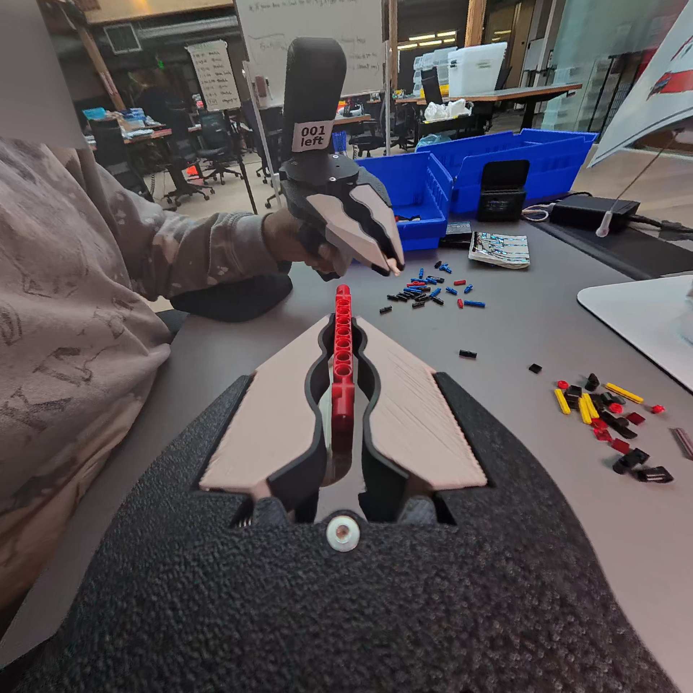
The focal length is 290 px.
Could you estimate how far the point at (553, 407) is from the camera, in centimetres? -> 23.4 centimetres
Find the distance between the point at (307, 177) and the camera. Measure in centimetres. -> 26.4 centimetres
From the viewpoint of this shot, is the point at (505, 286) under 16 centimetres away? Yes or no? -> no
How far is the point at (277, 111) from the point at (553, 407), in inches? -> 122.6 inches
